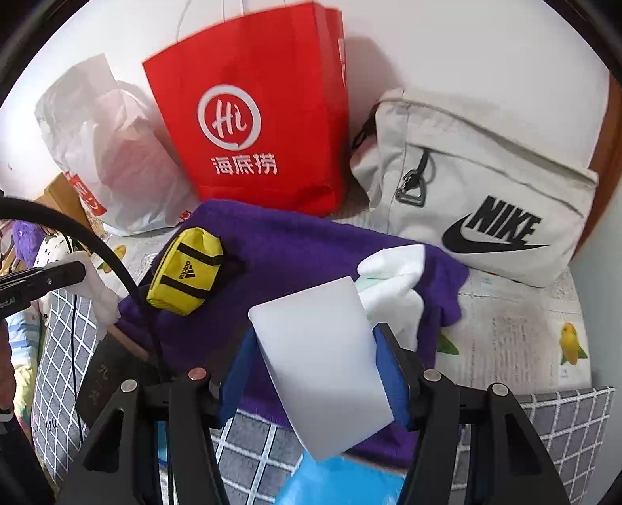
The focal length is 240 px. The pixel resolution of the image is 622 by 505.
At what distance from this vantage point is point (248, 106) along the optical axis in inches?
8.64

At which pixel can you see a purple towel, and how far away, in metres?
(294, 249), 0.297 metres

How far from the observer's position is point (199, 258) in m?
0.28

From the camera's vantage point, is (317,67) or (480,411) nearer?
(480,411)

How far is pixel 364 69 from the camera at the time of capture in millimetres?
262

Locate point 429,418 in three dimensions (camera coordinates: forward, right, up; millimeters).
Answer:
(51, 34, -47)

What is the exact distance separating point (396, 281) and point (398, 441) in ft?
0.42

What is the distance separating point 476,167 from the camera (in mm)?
192

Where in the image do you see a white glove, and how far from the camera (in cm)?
[397, 281], 19.0 cm

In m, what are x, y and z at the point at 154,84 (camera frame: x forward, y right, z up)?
(0.207, -0.201, 0.219)

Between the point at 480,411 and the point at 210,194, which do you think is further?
the point at 210,194

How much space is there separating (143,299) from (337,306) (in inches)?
10.00

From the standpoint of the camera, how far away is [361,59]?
253 mm

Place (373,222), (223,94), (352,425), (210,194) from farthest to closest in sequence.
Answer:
(210,194) → (373,222) → (223,94) → (352,425)

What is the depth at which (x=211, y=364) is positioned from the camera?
0.08 meters

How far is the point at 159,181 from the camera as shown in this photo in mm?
318

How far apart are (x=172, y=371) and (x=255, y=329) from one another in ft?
0.54

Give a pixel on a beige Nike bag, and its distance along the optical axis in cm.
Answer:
(488,194), 19.4 cm

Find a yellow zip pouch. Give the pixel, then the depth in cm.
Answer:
(187,269), 26.2 cm

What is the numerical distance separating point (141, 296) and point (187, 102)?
0.24 metres

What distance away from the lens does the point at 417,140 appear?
0.707 ft

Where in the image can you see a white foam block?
(322, 372)
